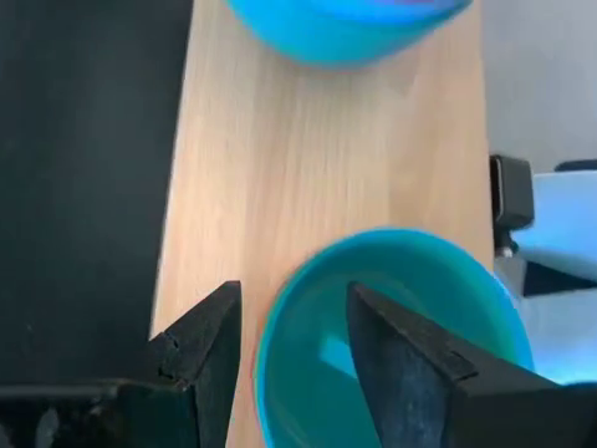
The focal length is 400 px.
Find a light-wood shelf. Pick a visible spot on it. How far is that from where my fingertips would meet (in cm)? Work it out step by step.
Where the fingertips would meet: at (295, 299), depth ≈ 11.0 cm
Light-wood shelf: at (316, 162), depth ≈ 23.0 cm
Forward = object depth − fingertip depth = 23.0 − 11.0 = 12.0 cm
Right of the fingertips ≈ 2.3 cm
Down from the fingertips ≈ -5.7 cm
Distance = √(forward² + right² + down²) = √(12.0² + 2.3² + (-5.7)²) = 13.5 cm
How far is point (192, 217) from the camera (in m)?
0.21
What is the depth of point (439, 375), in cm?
6.1
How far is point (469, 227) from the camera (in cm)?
24.1
